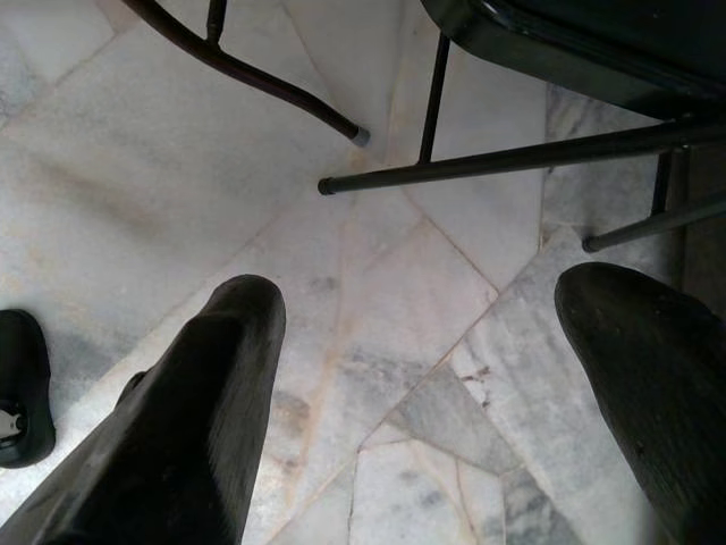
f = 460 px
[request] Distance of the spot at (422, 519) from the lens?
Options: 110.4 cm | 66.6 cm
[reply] 66.6 cm
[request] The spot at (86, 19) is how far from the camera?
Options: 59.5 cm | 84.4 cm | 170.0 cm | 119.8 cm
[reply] 59.5 cm
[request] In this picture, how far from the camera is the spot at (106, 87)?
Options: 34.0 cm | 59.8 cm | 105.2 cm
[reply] 59.8 cm
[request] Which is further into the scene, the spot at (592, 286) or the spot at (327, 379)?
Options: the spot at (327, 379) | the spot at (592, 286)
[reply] the spot at (327, 379)
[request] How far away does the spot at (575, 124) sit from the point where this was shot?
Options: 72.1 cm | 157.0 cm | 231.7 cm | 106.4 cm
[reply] 72.1 cm
